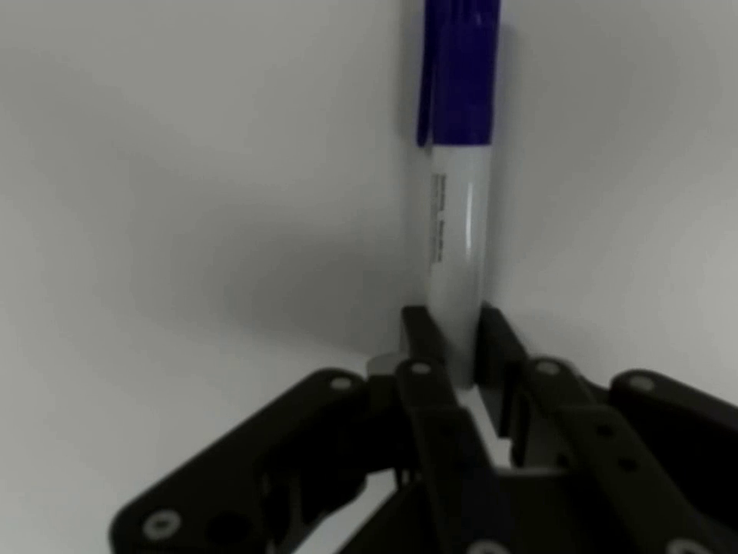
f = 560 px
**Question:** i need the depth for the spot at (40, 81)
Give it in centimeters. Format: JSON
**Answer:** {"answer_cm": 15.5}

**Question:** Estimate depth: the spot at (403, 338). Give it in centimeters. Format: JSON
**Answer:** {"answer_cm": 16.5}

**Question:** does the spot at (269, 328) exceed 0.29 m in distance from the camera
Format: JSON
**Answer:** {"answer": false}

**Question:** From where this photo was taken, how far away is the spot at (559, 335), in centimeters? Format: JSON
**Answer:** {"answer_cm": 17.6}

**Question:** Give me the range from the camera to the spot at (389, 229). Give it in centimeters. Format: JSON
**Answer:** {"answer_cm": 16.7}

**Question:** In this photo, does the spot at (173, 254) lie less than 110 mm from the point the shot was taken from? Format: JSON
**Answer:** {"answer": false}

